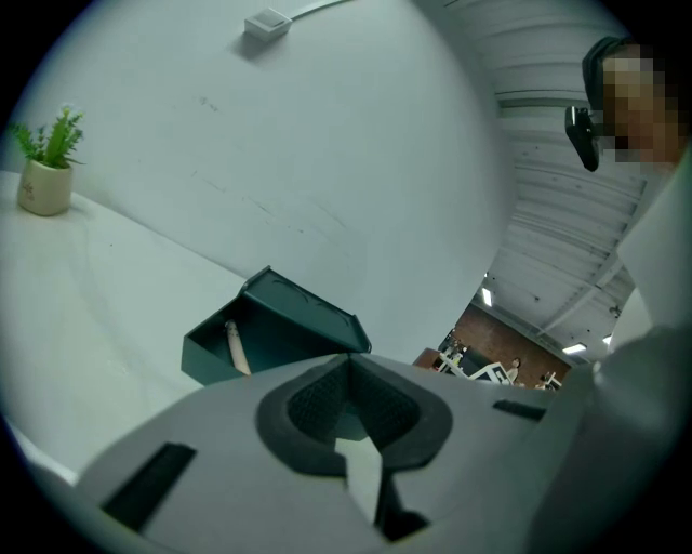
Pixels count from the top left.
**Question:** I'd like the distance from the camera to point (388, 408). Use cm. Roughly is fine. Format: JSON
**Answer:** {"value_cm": 7}

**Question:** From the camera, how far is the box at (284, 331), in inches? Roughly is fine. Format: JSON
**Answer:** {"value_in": 10}

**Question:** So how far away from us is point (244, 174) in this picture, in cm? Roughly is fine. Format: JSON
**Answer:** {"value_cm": 30}

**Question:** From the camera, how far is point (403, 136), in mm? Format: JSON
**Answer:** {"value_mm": 429}

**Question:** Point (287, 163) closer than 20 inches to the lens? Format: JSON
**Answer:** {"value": true}

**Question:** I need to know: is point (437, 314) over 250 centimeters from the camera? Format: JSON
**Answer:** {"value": false}

